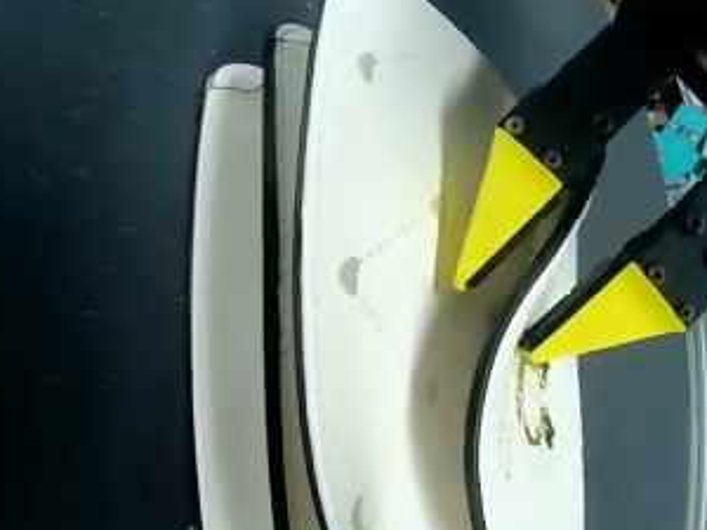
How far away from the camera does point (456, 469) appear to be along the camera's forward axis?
11.3 centimetres

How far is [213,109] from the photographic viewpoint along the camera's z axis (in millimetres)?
140

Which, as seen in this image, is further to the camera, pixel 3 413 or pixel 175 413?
pixel 175 413

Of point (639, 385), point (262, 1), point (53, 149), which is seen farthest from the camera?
point (639, 385)

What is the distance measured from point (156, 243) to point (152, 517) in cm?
6.7

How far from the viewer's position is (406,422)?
4.18 inches

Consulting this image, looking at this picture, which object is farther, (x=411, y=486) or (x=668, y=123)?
(x=668, y=123)

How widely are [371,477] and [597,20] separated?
24.94 inches

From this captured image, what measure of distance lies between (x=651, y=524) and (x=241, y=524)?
367mm

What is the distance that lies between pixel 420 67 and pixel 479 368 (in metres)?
0.082

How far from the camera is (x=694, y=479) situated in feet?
2.361

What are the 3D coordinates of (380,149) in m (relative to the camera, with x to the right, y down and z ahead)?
(0.006, -0.027, 0.113)

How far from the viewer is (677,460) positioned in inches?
15.04

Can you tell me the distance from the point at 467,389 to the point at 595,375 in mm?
188

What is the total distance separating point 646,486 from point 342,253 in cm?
35.2

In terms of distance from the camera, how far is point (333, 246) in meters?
0.100

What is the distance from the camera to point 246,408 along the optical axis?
0.402 ft

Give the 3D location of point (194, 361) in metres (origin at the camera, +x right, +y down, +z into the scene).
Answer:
(-0.040, 0.023, 0.118)

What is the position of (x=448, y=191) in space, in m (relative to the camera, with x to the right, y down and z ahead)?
(0.025, -0.020, 0.129)

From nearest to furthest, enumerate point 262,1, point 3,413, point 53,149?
point 3,413, point 53,149, point 262,1

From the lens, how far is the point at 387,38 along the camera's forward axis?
11.8 centimetres

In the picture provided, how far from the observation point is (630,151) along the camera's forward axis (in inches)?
17.22

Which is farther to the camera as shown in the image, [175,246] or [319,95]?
[175,246]
